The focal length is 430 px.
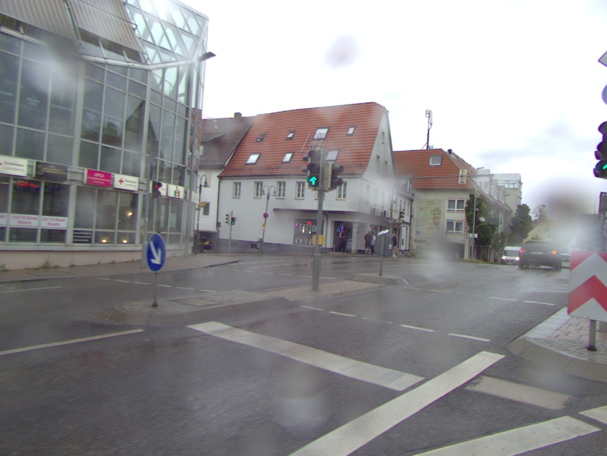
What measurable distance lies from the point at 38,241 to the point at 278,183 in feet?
79.7

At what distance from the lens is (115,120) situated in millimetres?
14014

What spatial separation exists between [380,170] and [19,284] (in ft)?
99.7

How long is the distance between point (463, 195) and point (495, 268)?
5496cm

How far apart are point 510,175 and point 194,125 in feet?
238

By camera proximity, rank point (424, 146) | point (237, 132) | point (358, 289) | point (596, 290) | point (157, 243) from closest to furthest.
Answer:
point (596, 290) < point (157, 243) < point (358, 289) < point (237, 132) < point (424, 146)

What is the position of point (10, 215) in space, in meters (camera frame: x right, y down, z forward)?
(-8.14, -0.34, 11.38)

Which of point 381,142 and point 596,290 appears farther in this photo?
point 381,142

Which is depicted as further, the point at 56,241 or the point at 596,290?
the point at 56,241

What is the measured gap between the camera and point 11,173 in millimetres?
11282

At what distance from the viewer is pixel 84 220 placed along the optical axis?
14558mm

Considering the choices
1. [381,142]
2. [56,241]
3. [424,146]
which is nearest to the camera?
[56,241]

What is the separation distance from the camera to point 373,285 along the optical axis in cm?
1043

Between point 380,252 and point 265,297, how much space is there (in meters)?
5.28

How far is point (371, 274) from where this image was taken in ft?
38.4

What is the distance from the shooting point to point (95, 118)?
43.6 ft

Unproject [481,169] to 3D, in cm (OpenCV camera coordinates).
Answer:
(1198, -384, 3012)

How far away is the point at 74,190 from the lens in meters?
12.7

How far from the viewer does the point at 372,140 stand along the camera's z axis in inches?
1380

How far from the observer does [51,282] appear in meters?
12.4

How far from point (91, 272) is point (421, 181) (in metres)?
51.6

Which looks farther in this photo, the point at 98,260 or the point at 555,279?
the point at 98,260

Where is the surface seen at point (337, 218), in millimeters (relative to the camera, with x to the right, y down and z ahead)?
(2581, -729, 33953)
